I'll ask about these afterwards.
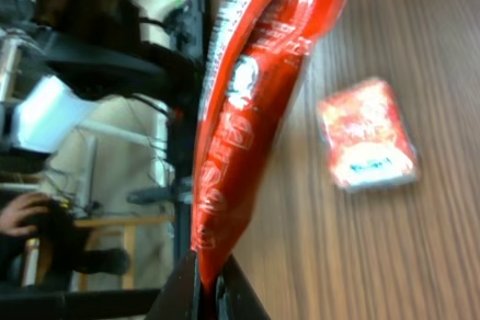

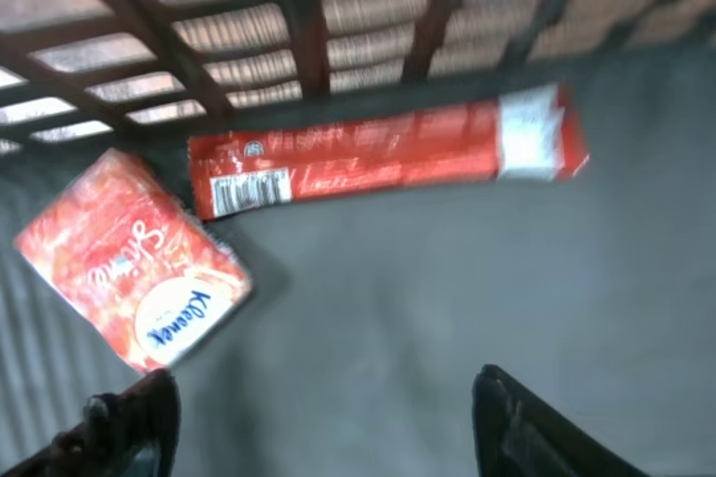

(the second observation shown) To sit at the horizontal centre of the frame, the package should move right.
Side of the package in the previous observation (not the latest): right.
